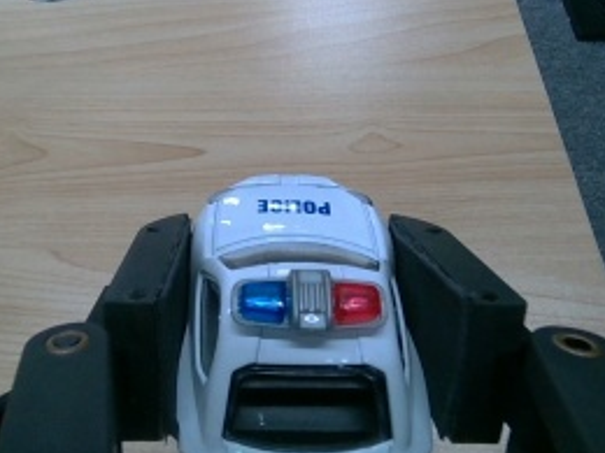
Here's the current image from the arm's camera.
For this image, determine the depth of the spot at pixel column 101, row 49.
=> about 250 millimetres
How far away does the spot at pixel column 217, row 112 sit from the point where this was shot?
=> about 230 millimetres
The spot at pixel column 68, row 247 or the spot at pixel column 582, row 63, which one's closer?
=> the spot at pixel column 68, row 247
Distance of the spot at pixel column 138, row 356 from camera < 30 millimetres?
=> no
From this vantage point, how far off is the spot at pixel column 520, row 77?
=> about 244 millimetres
